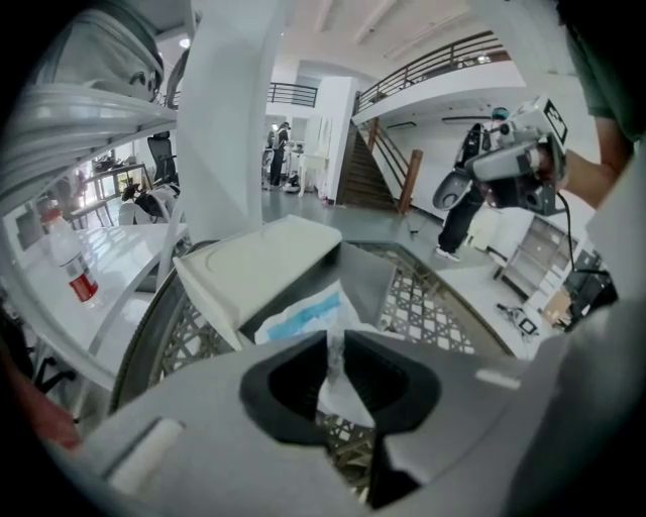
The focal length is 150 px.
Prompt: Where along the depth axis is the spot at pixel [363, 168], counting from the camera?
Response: 3.007 metres

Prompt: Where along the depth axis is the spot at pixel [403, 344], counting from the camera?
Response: 0.075 metres

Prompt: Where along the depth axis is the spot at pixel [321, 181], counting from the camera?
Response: 2.671 metres

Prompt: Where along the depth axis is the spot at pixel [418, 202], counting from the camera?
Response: 3.304 metres

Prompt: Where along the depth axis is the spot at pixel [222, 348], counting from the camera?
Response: 0.153 metres

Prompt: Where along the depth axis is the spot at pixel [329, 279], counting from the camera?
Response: 0.284 metres

